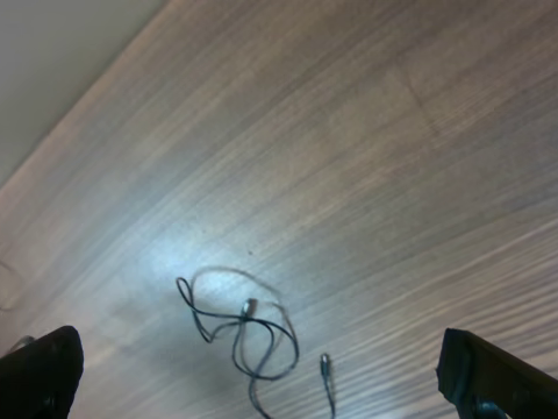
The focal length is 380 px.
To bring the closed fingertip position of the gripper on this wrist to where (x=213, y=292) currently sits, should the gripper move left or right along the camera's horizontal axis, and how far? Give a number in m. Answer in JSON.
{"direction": "left", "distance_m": 0.086}

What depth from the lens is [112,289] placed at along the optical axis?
0.584 m

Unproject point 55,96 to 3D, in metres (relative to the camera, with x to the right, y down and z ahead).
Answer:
(-0.351, -0.178, 0.575)

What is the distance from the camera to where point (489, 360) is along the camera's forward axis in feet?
0.260

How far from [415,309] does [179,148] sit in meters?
0.368

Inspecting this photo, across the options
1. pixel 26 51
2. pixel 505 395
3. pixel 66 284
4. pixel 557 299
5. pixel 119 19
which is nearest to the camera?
pixel 505 395

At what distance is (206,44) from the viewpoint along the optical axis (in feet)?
1.681

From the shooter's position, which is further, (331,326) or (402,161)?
(331,326)

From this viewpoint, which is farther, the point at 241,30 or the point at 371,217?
the point at 241,30

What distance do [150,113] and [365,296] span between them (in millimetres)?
394

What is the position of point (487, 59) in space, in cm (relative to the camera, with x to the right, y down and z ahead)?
(21.1, -15.1, 38.5)

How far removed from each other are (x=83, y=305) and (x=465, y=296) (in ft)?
1.851

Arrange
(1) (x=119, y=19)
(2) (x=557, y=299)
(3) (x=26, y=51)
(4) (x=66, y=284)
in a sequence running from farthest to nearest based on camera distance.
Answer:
(4) (x=66, y=284) → (1) (x=119, y=19) → (3) (x=26, y=51) → (2) (x=557, y=299)

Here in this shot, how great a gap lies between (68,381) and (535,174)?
1.374 ft

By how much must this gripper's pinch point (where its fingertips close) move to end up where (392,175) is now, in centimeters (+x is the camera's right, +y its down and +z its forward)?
(12.9, -7.3, 32.7)

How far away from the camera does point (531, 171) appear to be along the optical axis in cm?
37.2

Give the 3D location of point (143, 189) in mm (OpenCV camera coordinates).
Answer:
(-203, -30, 557)

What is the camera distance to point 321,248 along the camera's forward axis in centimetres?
45.3

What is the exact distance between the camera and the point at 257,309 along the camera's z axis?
1.598 ft

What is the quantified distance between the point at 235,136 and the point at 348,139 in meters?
0.150

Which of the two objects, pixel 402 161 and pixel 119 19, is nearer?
pixel 402 161

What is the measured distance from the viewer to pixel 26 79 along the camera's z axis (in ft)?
1.714

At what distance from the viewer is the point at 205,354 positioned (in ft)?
1.699

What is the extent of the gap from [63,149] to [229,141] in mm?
324

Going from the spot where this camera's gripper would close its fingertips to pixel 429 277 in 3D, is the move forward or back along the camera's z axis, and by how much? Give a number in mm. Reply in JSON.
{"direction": "forward", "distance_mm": 314}

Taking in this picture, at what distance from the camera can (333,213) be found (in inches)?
17.63

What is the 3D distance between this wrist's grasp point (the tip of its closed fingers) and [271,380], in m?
0.427
